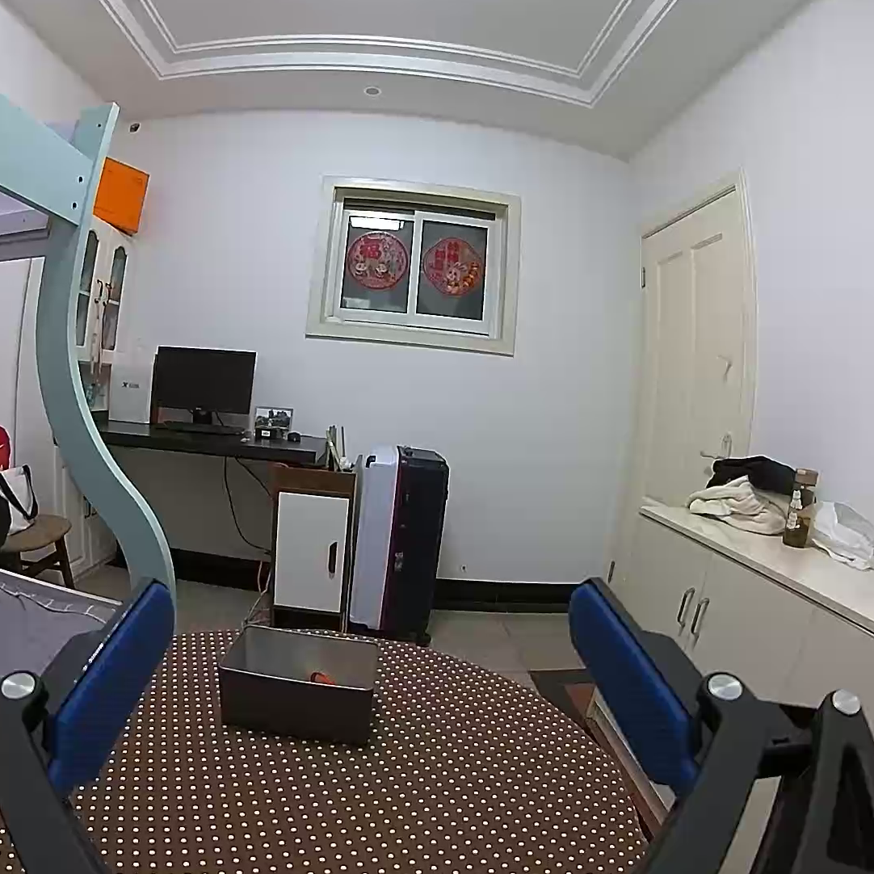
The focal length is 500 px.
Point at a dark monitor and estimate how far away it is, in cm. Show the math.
Pixel: (202, 381)
Edge pixels: (201, 417), (205, 349)
Apparent size = sqrt((205 - 201)**2 + (417 - 349)**2) = 68 px
Real size ~ 31.6 cm
Depth = focal length * real size / apparent size = 500 * 31.6 / 68 = 232.4 cm
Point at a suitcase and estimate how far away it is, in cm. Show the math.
Pixel: (400, 483)
Edge pixels: (356, 540), (439, 547)
Apparent size = sqrt((439 - 356)**2 + (547 - 540)**2) = 83 px
Real size ~ 32.2 cm
Depth = focal length * real size / apparent size = 500 * 32.2 / 83 = 194.0 cm
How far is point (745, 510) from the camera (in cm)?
106.9
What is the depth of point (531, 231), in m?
2.294
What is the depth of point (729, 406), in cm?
149.3
